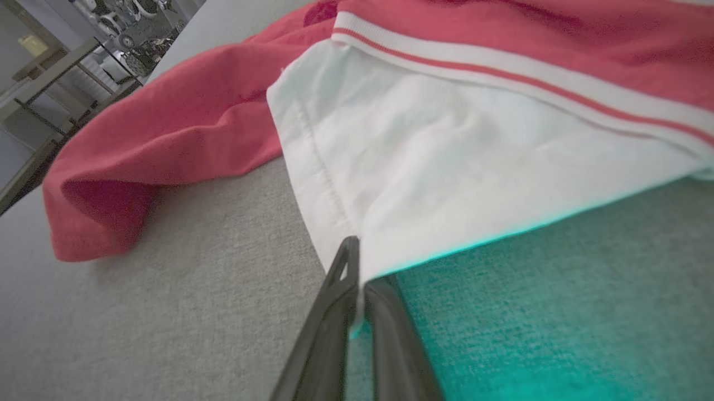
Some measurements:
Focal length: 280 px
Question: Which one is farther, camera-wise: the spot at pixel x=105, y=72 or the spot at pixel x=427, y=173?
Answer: Comparing how far the spot at pixel x=105, y=72 and the spot at pixel x=427, y=173 are from the camera, the farther is the spot at pixel x=105, y=72.

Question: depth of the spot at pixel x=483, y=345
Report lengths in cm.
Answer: The z-distance from the camera to the spot at pixel x=483, y=345 is 7.6 centimetres.

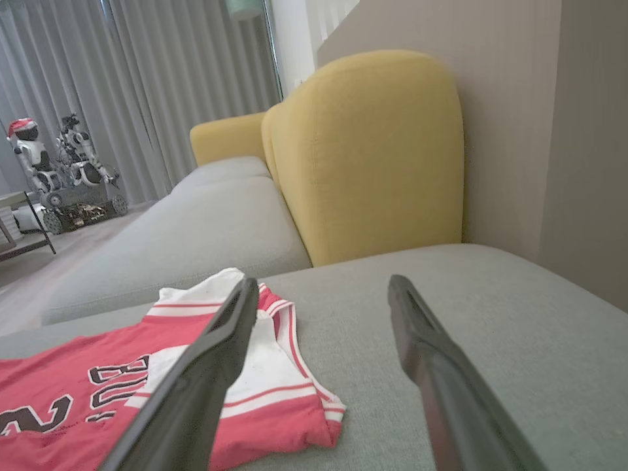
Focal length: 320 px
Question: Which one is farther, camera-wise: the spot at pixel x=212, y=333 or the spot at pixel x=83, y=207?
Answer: Comparing how far the spot at pixel x=212, y=333 and the spot at pixel x=83, y=207 are from the camera, the farther is the spot at pixel x=83, y=207.

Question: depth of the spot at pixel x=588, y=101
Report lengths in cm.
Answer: The z-distance from the camera to the spot at pixel x=588, y=101 is 43.9 centimetres.

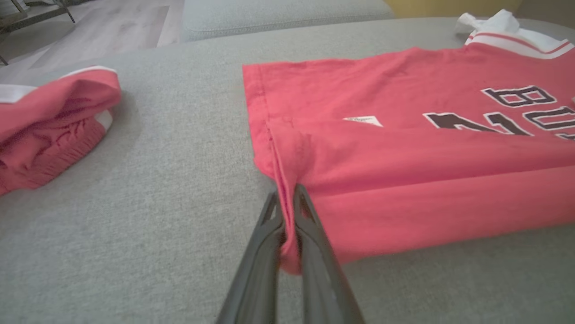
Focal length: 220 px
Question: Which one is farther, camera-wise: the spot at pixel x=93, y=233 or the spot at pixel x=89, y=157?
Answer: Comparing how far the spot at pixel x=93, y=233 and the spot at pixel x=89, y=157 are from the camera, the farther is the spot at pixel x=89, y=157.

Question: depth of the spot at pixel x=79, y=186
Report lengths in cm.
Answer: The z-distance from the camera to the spot at pixel x=79, y=186 is 15.4 centimetres.

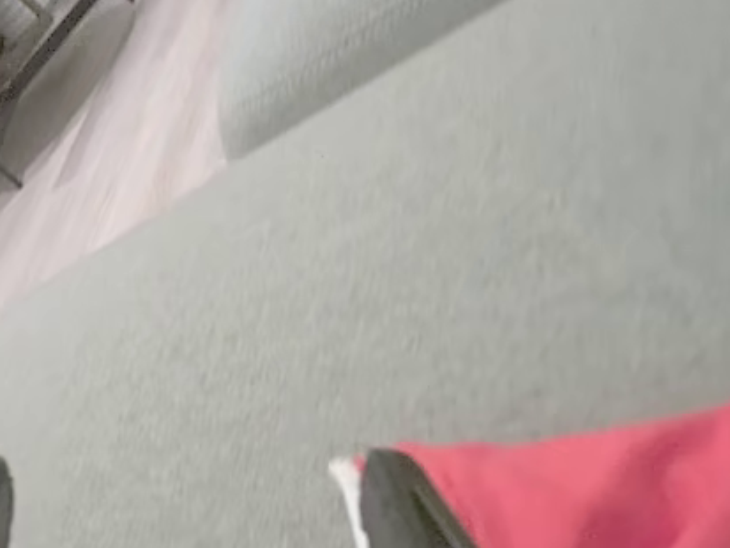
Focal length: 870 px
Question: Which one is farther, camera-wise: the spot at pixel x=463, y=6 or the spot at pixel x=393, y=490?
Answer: Comparing how far the spot at pixel x=463, y=6 and the spot at pixel x=393, y=490 are from the camera, the farther is the spot at pixel x=463, y=6.

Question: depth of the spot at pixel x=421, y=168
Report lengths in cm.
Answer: The z-distance from the camera to the spot at pixel x=421, y=168 is 31.4 centimetres.

